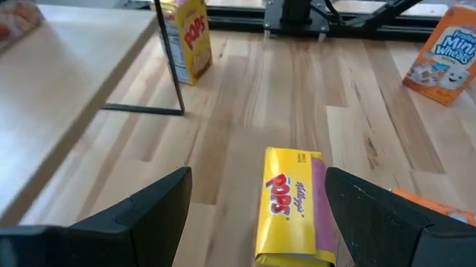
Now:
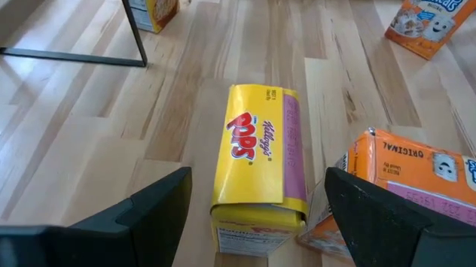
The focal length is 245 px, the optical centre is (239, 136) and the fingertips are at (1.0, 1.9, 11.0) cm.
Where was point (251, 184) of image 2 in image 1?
[288, 237]
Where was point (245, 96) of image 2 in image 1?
[280, 159]
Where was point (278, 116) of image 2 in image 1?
[308, 177]
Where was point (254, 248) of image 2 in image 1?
out of view
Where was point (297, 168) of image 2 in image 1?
[325, 223]
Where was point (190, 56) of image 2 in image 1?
[221, 106]
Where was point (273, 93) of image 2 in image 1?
[303, 157]
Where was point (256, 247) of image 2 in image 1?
out of view
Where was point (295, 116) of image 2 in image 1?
[322, 176]
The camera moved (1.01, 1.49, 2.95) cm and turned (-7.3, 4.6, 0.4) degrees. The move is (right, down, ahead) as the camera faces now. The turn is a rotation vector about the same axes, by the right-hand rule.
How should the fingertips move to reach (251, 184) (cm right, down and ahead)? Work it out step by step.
Match in image 1: (288, 237)
Lens distortion: small
Without the rotation = (288, 237) rotated by (7.3, -4.6, -0.4) degrees = (267, 201)
Disparity in y = 201 - 184 = 17 px
Pixels from centre = 201 - 136 = 65 px
Depth = (focal length * move down - pixels from centre * move ahead) / disparity = (245 * 1.49 - 65 * 2.95) / 17 = (365.05 - 191.75) / 17 = 173.3 / 17 = 10.2 cm
Right of the camera = (x - centre x) * depth / focal length = (251 - 239) * 10.2 / 245 = 0.5 cm
Down from the camera = (y - centre y) * depth / focal length = (184 - 136) * 10.2 / 245 = 2.0 cm
From the fingertips = (right, down, depth) - fingertips = (0.5, 2.0, 10.2) - (1.0, 1.9, 11.0) = (-0.5, 0.1, -0.8) cm
Would closing now pinch that exact spot? yes
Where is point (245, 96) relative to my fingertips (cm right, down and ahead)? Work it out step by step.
Match in image 1: (280, 159)
Lens distortion: small
Without the rotation = (280, 159) rotated by (7.3, -4.6, -0.4) degrees = (260, 127)
Disparity in y = 127 - 96 = 31 px
Pixels from centre = 127 - 136 = -9 px
Depth = (focal length * move down - pixels from centre * move ahead) / disparity = (245 * 1.49 - (-9) * 2.95) / 31 = (365.05 - (-26.55)) / 31 = 391.6 / 31 = 12.6 cm
Right of the camera = (x - centre x) * depth / focal length = (245 - 239) * 12.6 / 245 = 0.3 cm
Down from the camera = (y - centre y) * depth / focal length = (96 - 136) * 12.6 / 245 = -2.1 cm
From the fingertips = (right, down, depth) - fingertips = (0.3, -2.1, 12.6) - (1.0, 1.9, 11.0) = (-0.7, -4.0, 1.6) cm
Would closing now pinch that exact spot? no
